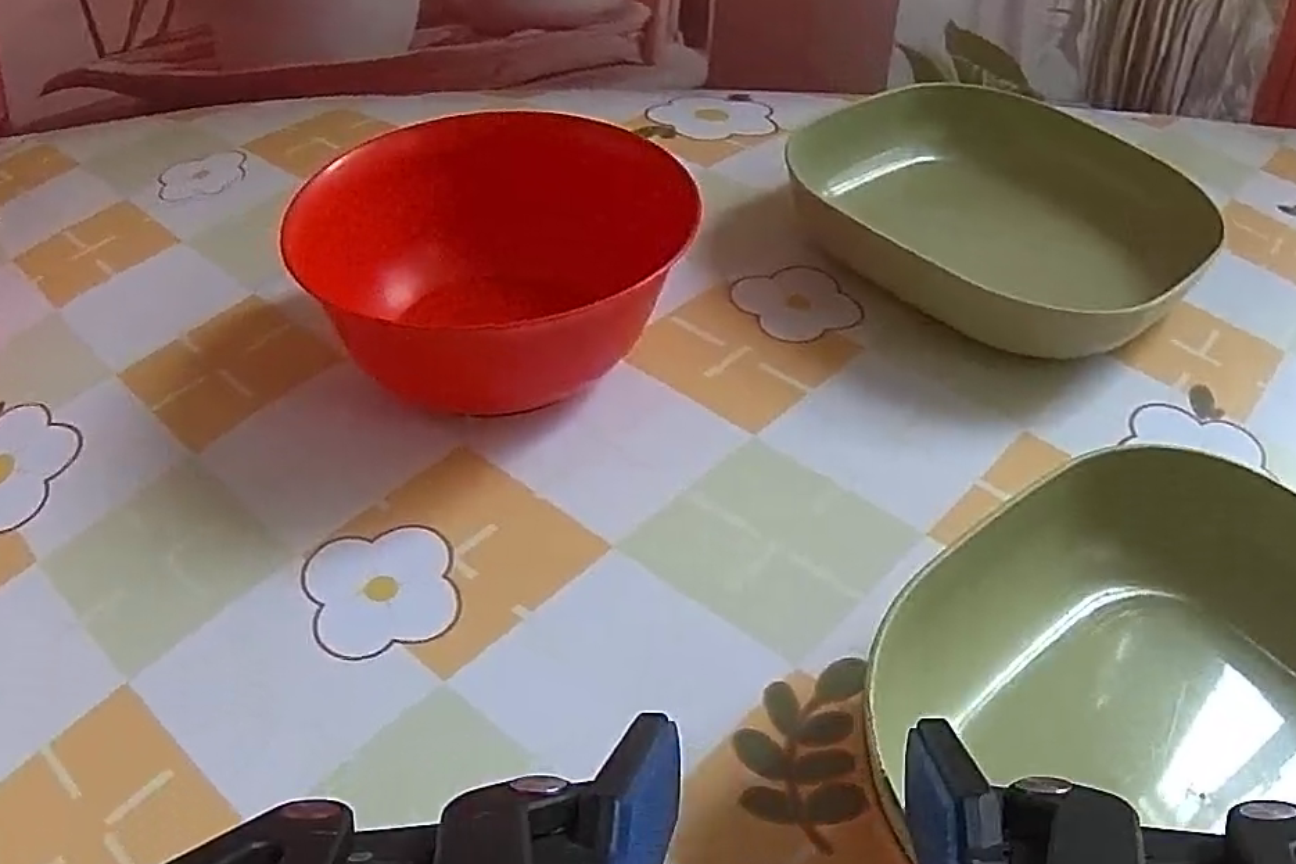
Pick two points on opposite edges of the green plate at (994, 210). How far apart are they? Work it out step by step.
Actual size ≈ 14.9 cm
Edges: (814, 122), (1171, 300)
Apparent size = √((1171 − 814)² + (300 − 122)²) = 399 px
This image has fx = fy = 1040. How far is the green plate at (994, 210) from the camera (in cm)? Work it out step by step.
Depth = focal length × actual size / apparent size = 1040 × 14.9 / 399 = 38.8 cm
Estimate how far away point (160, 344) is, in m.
0.291
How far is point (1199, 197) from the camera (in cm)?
36.5
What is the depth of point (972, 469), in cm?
29.1
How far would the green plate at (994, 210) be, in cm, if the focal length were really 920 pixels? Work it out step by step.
Depth = focal length × actual size / apparent size = 920 × 14.9 / 399 = 34.4 cm
